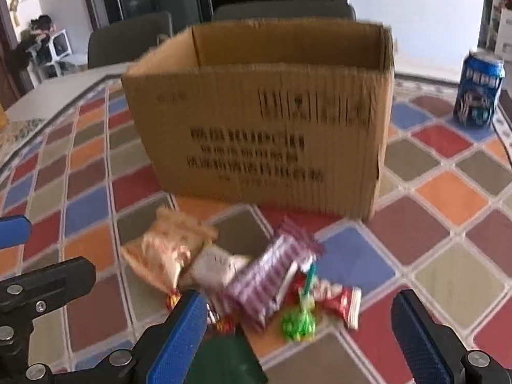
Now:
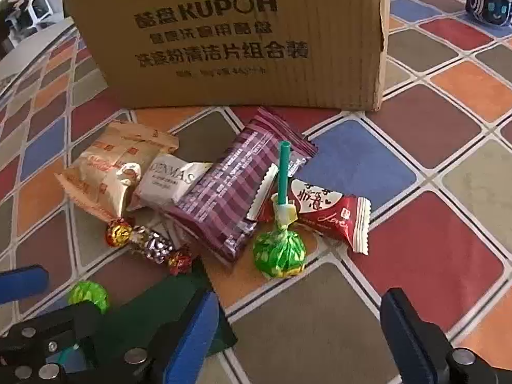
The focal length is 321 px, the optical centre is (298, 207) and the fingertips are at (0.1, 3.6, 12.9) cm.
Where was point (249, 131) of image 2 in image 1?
[278, 236]
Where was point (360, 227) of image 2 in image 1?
[353, 309]
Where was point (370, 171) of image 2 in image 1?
[363, 268]
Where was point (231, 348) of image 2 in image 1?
out of view
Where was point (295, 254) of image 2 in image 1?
[309, 326]
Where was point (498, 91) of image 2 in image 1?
[469, 197]
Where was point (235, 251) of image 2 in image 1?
[265, 320]
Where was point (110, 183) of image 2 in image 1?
[168, 263]
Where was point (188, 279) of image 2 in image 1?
[232, 338]
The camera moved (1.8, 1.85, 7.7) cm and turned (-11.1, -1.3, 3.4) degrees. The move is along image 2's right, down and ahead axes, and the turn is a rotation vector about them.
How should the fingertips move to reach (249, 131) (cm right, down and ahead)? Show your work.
Match in image 1: (278, 236)
Lens distortion: small
With the camera's turn undone = (278, 236) rotated by (11.1, 1.3, -3.4) degrees = (285, 175)
Parallax in y = 175 - 131 = 44 px
Pixels from centre = 175 - 207 = -32 px
Depth = (focal length · move down - pixels from centre · move ahead) / parallax = (321 · 1.85 - (-32) · 7.7) / 44 = (593.85 - (-246.4)) / 44 = 840.25 / 44 = 19.1 cm
Right of the camera = (x - centre x) · depth / focal length = (249 - 298) · 19.1 / 321 = -2.9 cm
Down from the camera = (y - centre y) · depth / focal length = (131 - 207) · 19.1 / 321 = -4.5 cm
Offset = (right, down, depth) - fingertips = (-2.9, -4.5, 19.1) - (0.1, 3.6, 12.9) = (-3.0, -8.1, 6.2) cm
Would closing now pinch that exact spot? no
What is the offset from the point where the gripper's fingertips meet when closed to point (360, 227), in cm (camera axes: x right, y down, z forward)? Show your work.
Match in image 1: (353, 309)
Lens distortion: too large to triangulate
Estimated depth ≈ 16.2 cm
Right of the camera = (x - centre x) · depth / focal length = (360 - 298) · 16.2 / 321 = 3.1 cm
Down from the camera = (y - centre y) · depth / focal length = (227 - 207) · 16.2 / 321 = 1.0 cm
Offset = (right, down, depth) - fingertips = (3.1, 1.0, 16.2) - (0.1, 3.6, 12.9) = (3.0, -2.6, 3.3) cm
Would closing now pinch that exact spot? no
